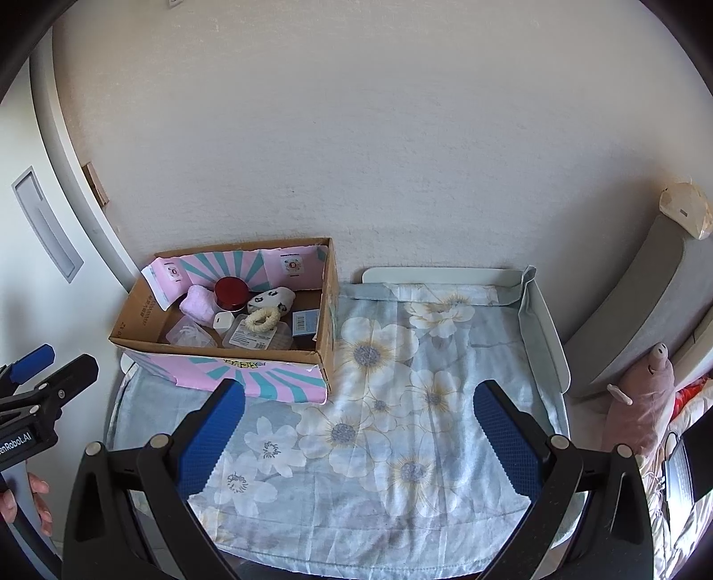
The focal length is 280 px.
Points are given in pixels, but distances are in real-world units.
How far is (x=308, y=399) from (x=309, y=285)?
175mm

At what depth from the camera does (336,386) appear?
0.352m

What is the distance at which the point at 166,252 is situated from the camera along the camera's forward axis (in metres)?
0.390

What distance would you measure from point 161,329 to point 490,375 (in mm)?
547

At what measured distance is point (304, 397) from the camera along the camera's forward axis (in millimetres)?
327

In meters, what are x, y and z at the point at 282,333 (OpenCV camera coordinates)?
(-0.109, 0.043, 0.371)

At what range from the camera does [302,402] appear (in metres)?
0.335

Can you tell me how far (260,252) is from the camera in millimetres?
378

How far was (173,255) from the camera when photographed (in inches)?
15.33

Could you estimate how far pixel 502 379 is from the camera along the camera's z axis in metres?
0.324

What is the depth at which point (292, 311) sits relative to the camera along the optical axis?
40.5 cm

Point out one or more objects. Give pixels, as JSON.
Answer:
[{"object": "pink plush pig", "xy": [646, 392]}, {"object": "floral blue cloth", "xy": [400, 401]}, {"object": "grey cushion", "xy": [623, 320]}]

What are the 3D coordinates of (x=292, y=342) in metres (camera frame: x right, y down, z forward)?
(-0.093, 0.056, 0.367)
